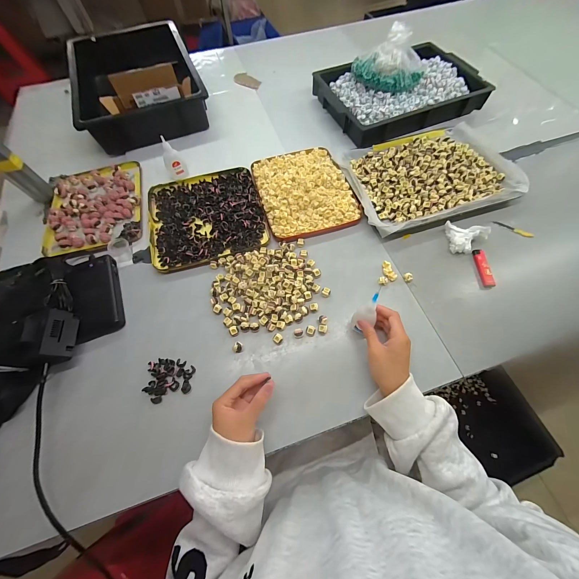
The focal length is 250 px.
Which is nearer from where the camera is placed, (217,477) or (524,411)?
(217,477)

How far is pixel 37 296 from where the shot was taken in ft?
1.40

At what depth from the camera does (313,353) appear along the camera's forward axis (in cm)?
42.3

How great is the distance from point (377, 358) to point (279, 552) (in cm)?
24.5

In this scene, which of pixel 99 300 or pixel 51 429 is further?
pixel 99 300

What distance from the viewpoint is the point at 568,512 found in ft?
2.82

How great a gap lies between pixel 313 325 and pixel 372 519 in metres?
0.26

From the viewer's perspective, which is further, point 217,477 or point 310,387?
point 310,387

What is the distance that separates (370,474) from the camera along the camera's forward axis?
35.7 cm

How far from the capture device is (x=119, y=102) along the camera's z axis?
57.3 centimetres

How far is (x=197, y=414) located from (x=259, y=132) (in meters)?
0.71

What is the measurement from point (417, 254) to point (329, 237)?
18.0 cm

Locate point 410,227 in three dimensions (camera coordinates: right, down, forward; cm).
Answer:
(24.3, -12.3, 49.5)

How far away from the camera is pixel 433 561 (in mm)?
202

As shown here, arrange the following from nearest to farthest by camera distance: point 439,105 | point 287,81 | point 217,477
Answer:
point 217,477
point 439,105
point 287,81

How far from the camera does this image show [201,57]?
875 millimetres

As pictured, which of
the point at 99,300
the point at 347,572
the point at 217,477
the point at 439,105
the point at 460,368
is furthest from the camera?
the point at 439,105

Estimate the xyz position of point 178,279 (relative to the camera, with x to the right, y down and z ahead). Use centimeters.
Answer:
(-21.4, -1.9, 47.6)

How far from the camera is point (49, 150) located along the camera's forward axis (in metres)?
0.69

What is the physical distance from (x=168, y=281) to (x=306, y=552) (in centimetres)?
43.6

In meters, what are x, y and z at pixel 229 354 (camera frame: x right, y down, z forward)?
(-0.101, 0.110, 0.418)

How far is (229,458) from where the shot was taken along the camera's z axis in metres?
0.31

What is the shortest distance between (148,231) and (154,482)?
450 mm
